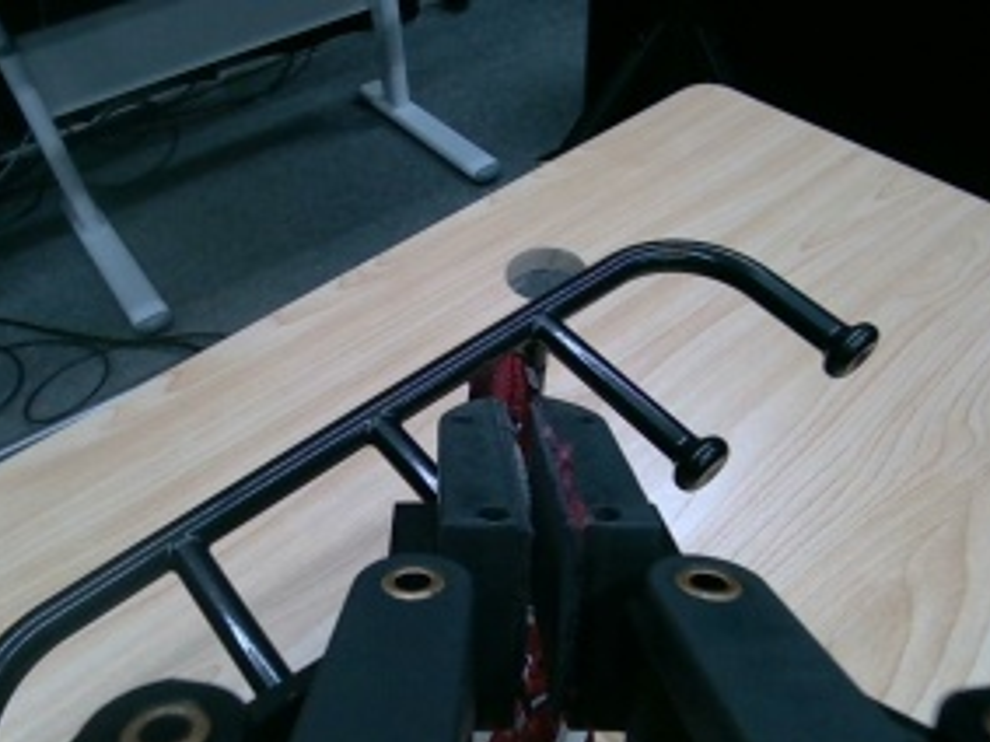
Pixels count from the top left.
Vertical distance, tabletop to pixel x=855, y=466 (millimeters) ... 0
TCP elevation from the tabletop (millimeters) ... 215
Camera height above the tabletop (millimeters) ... 309
